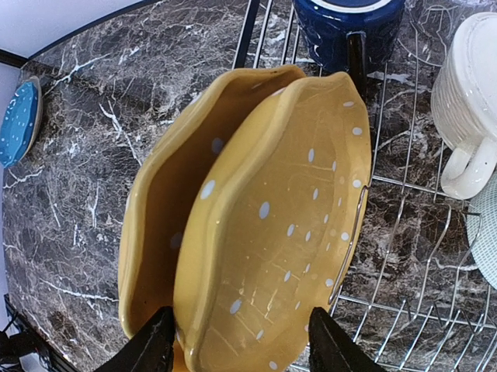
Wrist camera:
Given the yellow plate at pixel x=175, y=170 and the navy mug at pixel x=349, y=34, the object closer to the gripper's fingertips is the yellow plate.
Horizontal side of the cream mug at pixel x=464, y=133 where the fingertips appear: left
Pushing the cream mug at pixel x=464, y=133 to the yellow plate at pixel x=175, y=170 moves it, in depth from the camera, closer
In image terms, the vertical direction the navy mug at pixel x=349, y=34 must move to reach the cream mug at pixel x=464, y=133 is down.
